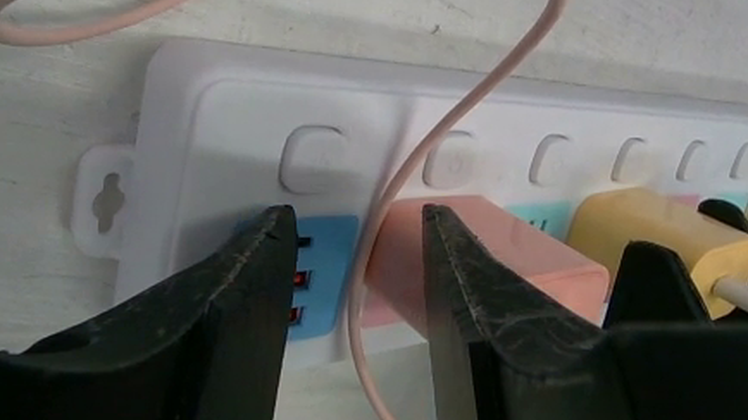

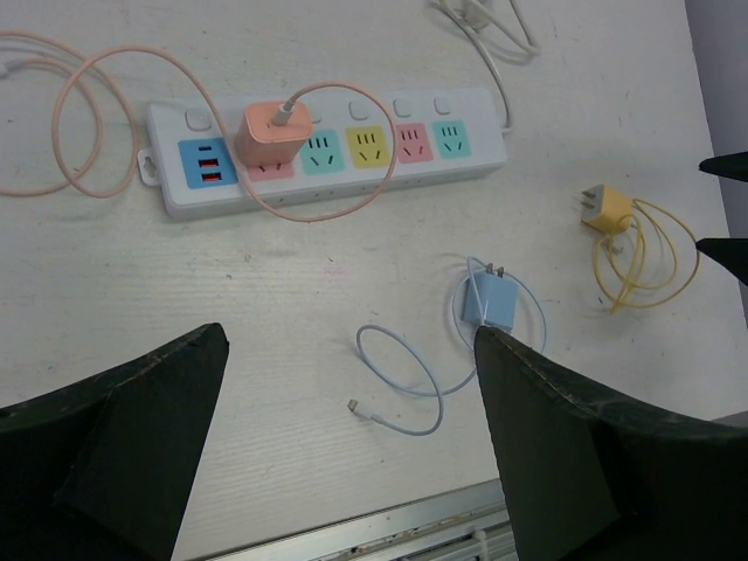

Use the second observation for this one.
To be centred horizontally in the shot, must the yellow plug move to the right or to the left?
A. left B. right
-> A
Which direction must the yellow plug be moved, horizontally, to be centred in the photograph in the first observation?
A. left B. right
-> A
